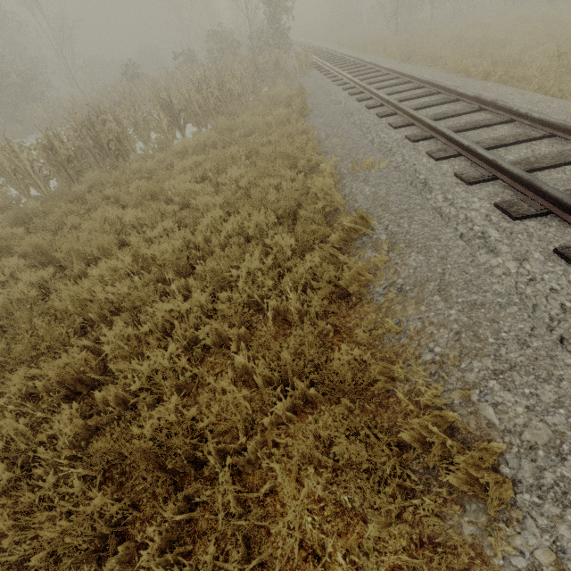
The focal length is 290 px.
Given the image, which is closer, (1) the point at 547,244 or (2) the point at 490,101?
(1) the point at 547,244

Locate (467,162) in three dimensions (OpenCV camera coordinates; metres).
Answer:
(3.05, -2.05, 4.77)

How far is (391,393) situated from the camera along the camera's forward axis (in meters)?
2.77

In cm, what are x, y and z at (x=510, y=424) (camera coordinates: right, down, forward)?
(167, 103, 212)

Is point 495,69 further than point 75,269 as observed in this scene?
Yes

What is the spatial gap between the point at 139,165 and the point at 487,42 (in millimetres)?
16588

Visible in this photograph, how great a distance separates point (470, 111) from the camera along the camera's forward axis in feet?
20.9

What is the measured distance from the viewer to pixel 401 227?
4.06 m

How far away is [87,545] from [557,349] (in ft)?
13.7

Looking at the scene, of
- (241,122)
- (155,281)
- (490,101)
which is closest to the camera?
(155,281)

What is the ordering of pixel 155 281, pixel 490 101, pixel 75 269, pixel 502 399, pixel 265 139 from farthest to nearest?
pixel 265 139 > pixel 490 101 > pixel 75 269 > pixel 155 281 > pixel 502 399

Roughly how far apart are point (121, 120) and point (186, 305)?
9.72 m

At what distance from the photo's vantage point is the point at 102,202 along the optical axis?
7535 millimetres

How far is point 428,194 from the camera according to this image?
14.6 ft

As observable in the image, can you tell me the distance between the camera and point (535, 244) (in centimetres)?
313

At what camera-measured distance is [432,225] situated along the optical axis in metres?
3.96

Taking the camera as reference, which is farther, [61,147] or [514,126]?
[61,147]

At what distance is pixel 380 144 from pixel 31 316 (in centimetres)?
714

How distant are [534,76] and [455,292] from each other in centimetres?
1053

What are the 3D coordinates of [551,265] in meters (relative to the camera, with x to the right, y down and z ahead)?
(2.69, -0.20, 2.89)

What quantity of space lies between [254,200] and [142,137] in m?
9.46

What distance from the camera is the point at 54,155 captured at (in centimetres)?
877

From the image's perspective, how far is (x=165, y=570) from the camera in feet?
7.01
